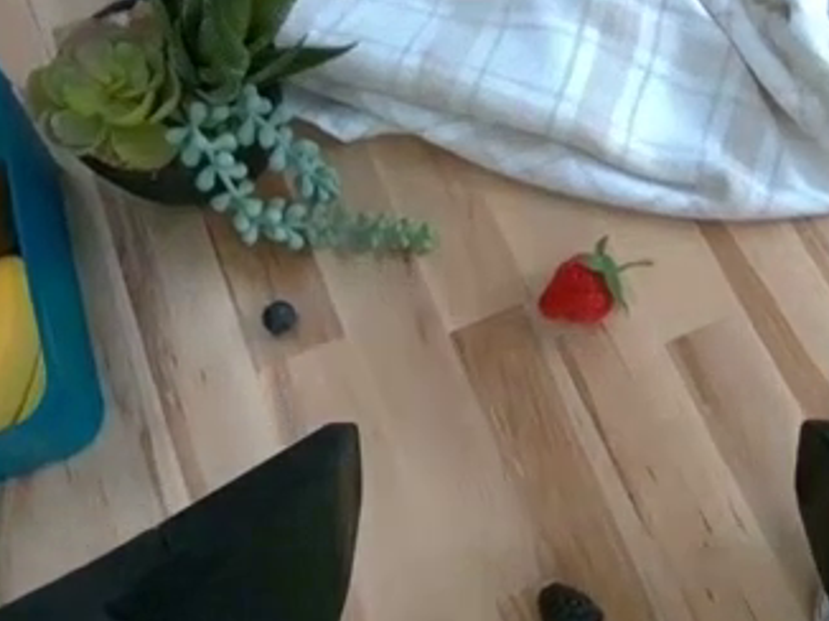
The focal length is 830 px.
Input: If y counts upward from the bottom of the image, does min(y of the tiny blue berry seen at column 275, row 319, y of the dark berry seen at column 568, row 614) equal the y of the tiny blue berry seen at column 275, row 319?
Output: no
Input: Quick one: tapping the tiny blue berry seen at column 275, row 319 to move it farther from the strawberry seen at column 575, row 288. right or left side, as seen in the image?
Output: right
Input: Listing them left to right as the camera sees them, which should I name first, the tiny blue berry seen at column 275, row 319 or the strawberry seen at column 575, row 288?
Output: the tiny blue berry
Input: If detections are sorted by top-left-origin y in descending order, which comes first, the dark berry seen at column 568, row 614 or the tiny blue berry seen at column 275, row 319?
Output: the dark berry
